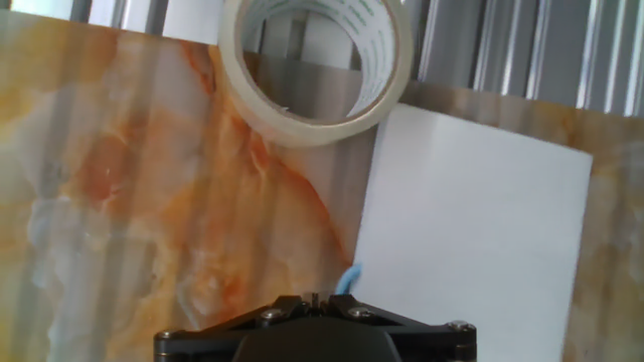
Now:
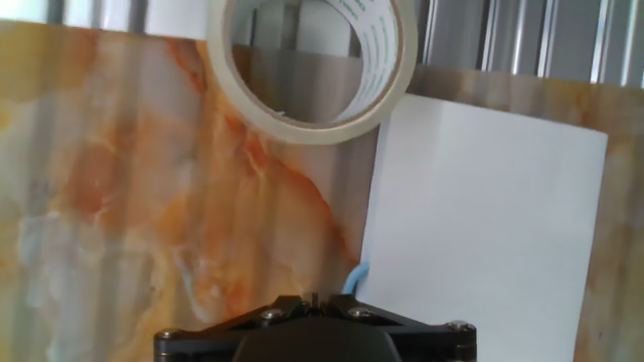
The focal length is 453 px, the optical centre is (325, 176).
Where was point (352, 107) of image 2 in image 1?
[352, 111]
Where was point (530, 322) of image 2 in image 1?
[516, 333]
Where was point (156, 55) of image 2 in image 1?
[171, 56]
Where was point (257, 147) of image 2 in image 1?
[260, 147]
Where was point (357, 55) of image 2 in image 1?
[358, 69]
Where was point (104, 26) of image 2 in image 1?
[124, 27]
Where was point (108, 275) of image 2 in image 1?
[110, 260]
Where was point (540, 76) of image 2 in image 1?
[529, 98]
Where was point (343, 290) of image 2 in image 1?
[336, 290]
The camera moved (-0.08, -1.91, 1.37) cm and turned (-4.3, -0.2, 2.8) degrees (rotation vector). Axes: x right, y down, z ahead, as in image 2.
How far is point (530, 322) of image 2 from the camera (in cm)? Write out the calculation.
Match in image 1: (516, 333)
Lens distortion: small
Corrected for the turn = (516, 333) rotated by (4.3, 0.2, -2.8) degrees = (520, 287)
Parallax in y = 287 - 322 = -35 px
Pixels from centre = 287 - 176 = 111 px
Depth = (focal length * move down - pixels from centre * move ahead) / parallax = (453 * (-1.91) - 111 * 1.37) / (-35) = (-865.23 - 152.07) / (-35) = -1017.3 / (-35) = 29.1 cm
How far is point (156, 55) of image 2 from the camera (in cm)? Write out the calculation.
Match in image 1: (171, 56)
Lens distortion: small
Corrected for the turn = (171, 56) rotated by (4.3, 0.2, -2.8) degrees = (163, 27)
Parallax in y = 27 - 55 = -28 px
Pixels from centre = 27 - 176 = -149 px
Depth = (focal length * move down - pixels from centre * move ahead) / parallax = (453 * (-1.91) - (-149) * 1.37) / (-28) = (-865.23 - (-204.13)) / (-28) = -661.1 / (-28) = 23.6 cm
